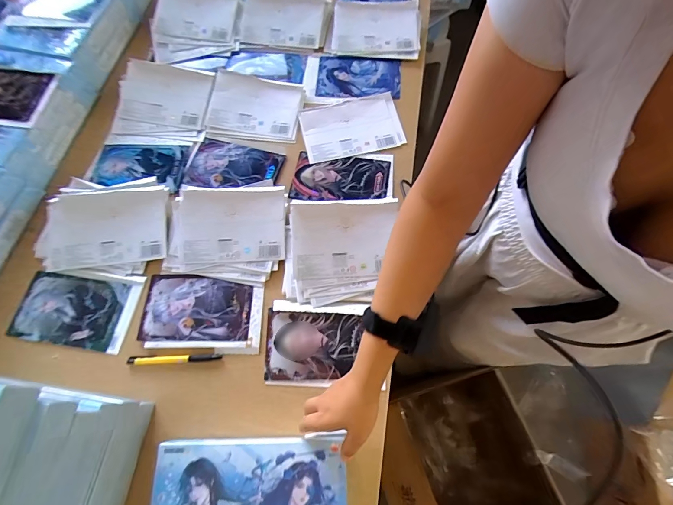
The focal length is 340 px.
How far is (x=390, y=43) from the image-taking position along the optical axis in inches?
28.44

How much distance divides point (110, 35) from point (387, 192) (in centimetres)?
68.5

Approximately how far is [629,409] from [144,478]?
1.13m

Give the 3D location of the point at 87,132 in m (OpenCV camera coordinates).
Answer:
(-0.511, -0.247, 0.691)

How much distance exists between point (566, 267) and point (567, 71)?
250mm

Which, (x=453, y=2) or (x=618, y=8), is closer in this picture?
(x=618, y=8)

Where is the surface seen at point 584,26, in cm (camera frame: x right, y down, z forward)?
(12.6, -11.5, 17.1)

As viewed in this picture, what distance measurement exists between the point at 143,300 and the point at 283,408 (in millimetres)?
288

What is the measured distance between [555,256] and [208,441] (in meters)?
0.51

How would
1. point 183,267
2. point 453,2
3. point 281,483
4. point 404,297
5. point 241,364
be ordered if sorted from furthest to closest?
point 453,2, point 183,267, point 241,364, point 281,483, point 404,297

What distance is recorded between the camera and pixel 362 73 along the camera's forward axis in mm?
704

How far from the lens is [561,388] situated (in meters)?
1.10

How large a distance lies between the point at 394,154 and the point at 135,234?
0.48 meters

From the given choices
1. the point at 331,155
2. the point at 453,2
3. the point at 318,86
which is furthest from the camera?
the point at 453,2

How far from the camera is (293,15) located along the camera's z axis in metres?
0.75

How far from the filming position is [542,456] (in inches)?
27.96

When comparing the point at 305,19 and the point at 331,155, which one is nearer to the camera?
the point at 331,155

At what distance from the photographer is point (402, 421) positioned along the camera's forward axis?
0.75 m

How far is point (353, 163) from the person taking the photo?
62.7cm

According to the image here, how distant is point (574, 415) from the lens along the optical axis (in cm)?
107.4

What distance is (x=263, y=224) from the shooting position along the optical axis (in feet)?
1.84

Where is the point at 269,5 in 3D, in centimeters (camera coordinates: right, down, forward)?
(-15.4, -56.4, 76.8)

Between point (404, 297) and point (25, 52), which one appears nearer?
point (404, 297)
